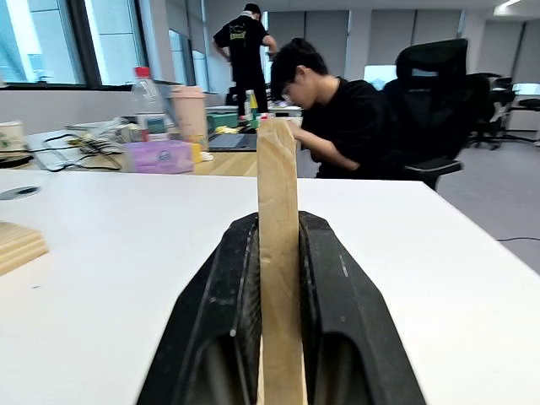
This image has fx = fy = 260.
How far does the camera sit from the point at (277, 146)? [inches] Maybe 3.3 in.
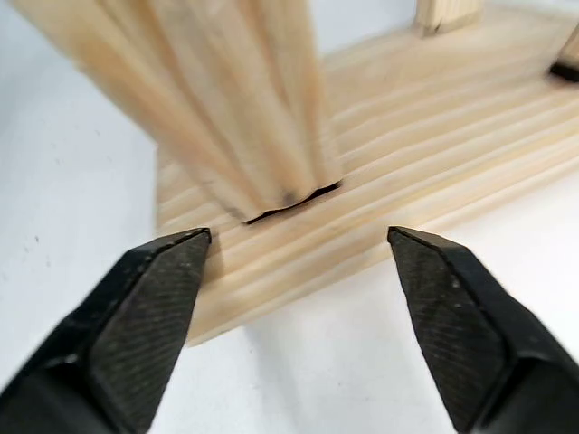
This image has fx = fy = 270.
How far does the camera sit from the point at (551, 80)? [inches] Maybe 5.4 in.
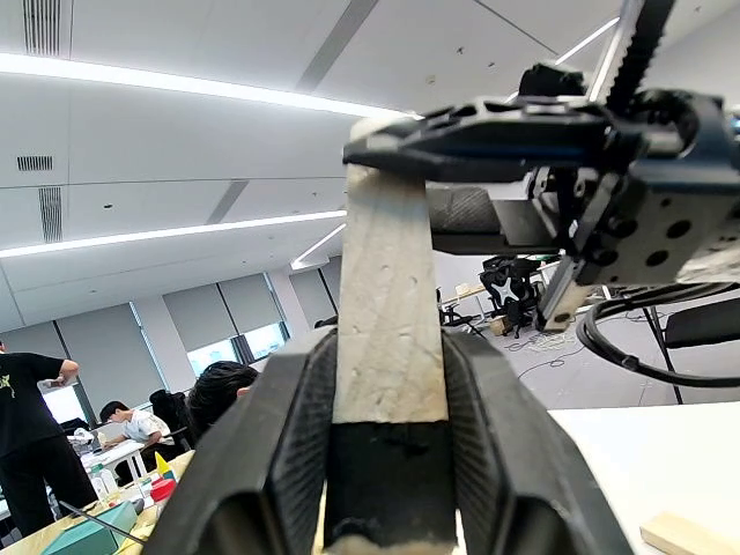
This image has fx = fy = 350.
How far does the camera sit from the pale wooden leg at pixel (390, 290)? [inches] Maybe 3.5 in.
